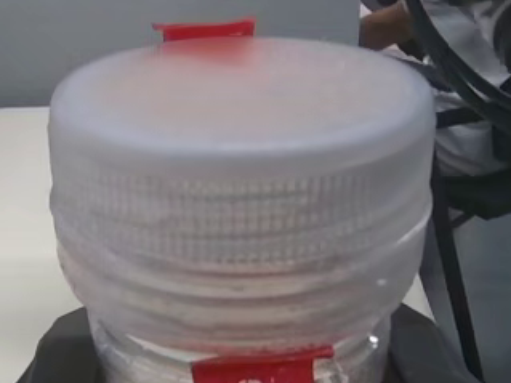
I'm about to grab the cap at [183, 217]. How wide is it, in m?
Looks like 0.035 meters.
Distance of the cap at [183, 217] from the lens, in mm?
Roughly 53 millimeters from the viewpoint.
